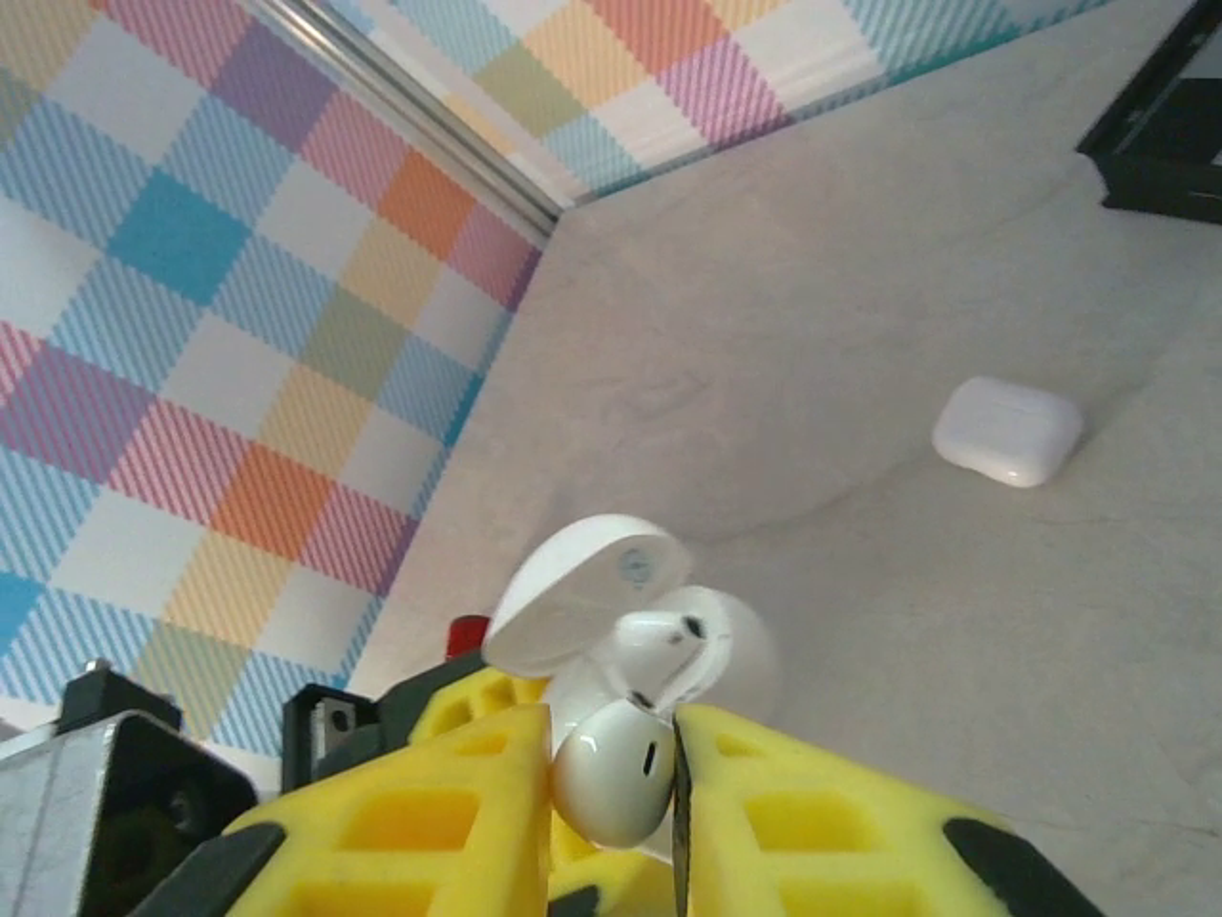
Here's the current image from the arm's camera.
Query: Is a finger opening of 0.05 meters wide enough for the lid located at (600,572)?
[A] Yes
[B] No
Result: A
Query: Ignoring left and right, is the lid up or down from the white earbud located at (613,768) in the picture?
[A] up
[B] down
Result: A
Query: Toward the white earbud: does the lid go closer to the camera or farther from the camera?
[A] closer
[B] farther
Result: A
